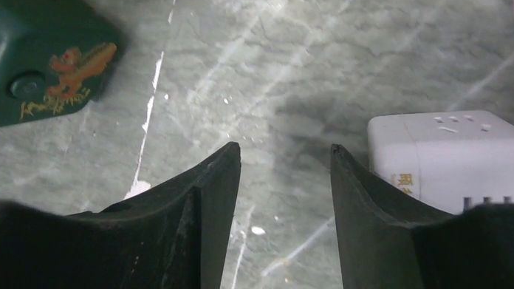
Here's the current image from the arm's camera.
Operator: Looking at this frame, how far are the fingertips from the white adapter? [metres]
Robot: ~0.072 meters.
